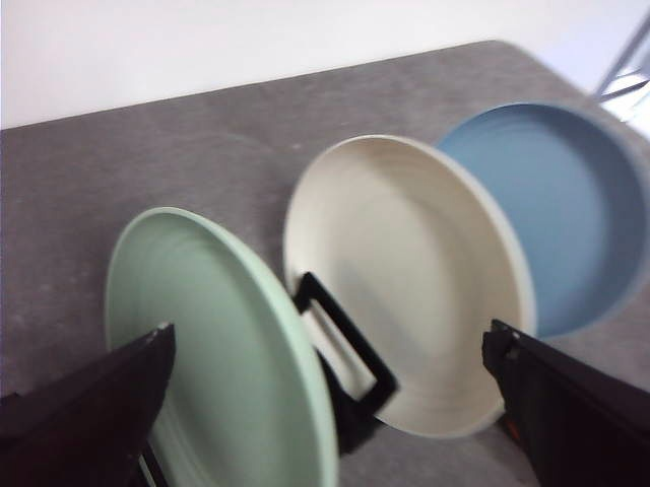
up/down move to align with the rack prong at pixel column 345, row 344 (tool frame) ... down 12.6 centimetres
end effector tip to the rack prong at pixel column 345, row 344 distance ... 23.7 centimetres
